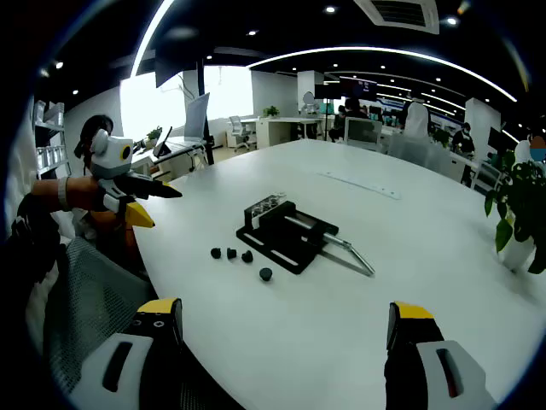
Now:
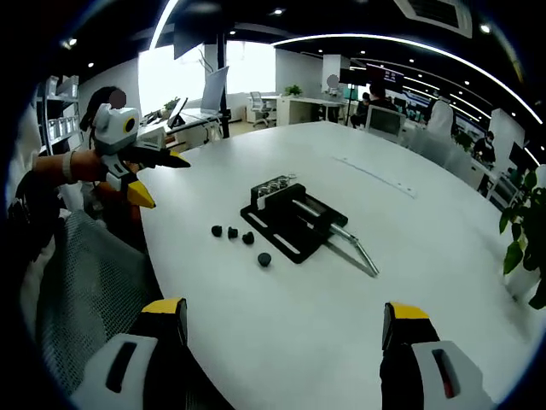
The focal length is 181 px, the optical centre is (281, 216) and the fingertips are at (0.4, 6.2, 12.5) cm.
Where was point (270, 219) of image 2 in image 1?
[265, 236]
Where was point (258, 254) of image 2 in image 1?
[259, 269]
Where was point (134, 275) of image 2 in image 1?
[138, 301]
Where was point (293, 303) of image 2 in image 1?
[297, 311]
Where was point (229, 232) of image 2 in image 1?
[228, 253]
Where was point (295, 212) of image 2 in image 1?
[288, 227]
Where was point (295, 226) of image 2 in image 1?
[290, 241]
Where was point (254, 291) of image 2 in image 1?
[259, 304]
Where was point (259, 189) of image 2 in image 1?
[252, 209]
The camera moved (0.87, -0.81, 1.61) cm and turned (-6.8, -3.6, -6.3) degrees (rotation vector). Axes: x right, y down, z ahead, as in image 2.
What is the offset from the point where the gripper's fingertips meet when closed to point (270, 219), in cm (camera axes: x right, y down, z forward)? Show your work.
Match in image 1: (265, 236)
Lens distortion: small
Corrected for the turn = (265, 236) rotated by (6.8, 3.6, 6.3) degrees = (276, 213)
Shift in x = 276 - 270 = 6 px, too small to triangulate
Estimated depth: about 30.4 cm
Right of the camera = (x - centre x) * depth / focal length = (270 - 281) * 30.4 / 181 = -1.8 cm
Down from the camera = (y - centre y) * depth / focal length = (219 - 216) * 30.4 / 181 = 0.5 cm
From the fingertips = (right, down, depth) - fingertips = (-1.8, 0.5, 30.4) - (0.4, 6.2, 12.5) = (-2.2, -5.7, 17.9) cm
Would closing now pinch that exact spot? no
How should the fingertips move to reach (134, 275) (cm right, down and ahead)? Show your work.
Match in image 1: (138, 301)
Lens distortion: too large to triangulate
Estimated depth: about 20.1 cm
Right of the camera: about -22.7 cm
Down from the camera: about 9.1 cm
From the fingertips = (right, down, depth) - fingertips = (-22.7, 9.1, 20.1) - (0.4, 6.2, 12.5) = (-23.1, 2.9, 7.6) cm
Would closing now pinch that exact spot? no
